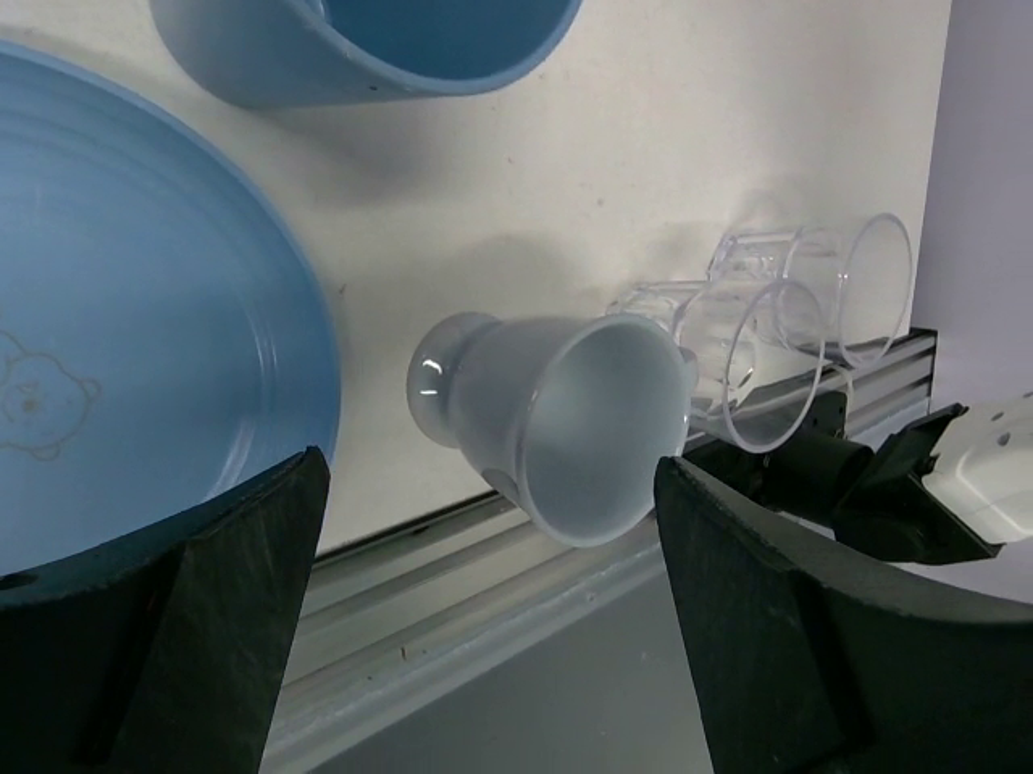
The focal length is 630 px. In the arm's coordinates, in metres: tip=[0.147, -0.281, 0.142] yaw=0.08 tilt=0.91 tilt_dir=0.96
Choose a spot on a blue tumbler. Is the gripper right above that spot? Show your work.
Blue tumbler: pixel (255, 52)
Going straight down, the gripper lands at: (304, 382)
Offset right in the picture ≈ -0.033 m
Offset up in the picture ≈ 0.094 m
Picture right, in the arm's axes = (cos(yaw), sin(yaw)) = (cos(0.08), sin(0.08)) = (0.997, 0.080)
Picture up, in the arm's axes = (-sin(yaw), cos(yaw)) = (-0.080, 0.997)
Move = offset right × picture right + offset up × picture up = -0.033 × (0.997, 0.080) + 0.094 × (-0.080, 0.997) = (-0.040, 0.091) m
New position = tip + move = (0.147, -0.281) + (-0.040, 0.091) = (0.107, -0.190) m
Distance to move = √((-0.040)² + 0.091²) = 0.099 m
Lined up (within 0.02 m)? 0.099 ≥ 0.02, so no
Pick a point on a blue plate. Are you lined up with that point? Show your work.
Blue plate: pixel (170, 347)
Going straight down, the gripper lands at: (304, 382)
Offset right in the picture ≈ -0.042 m
Offset up in the picture ≈ 0.015 m
Picture right, in the arm's axes = (cos(yaw), sin(yaw)) = (cos(0.08), sin(0.08)) = (0.997, 0.080)
Picture up, in the arm's axes = (-sin(yaw), cos(yaw)) = (-0.080, 0.997)
Move = offset right × picture right + offset up × picture up = -0.042 × (0.997, 0.080) + 0.015 × (-0.080, 0.997) = (-0.043, 0.012) m
New position = tip + move = (0.147, -0.281) + (-0.043, 0.012) = (0.104, -0.269) m
Distance to move = √((-0.043)² + 0.012²) = 0.045 m
Lined up (within 0.02 m)? 0.045 ≥ 0.02, so no
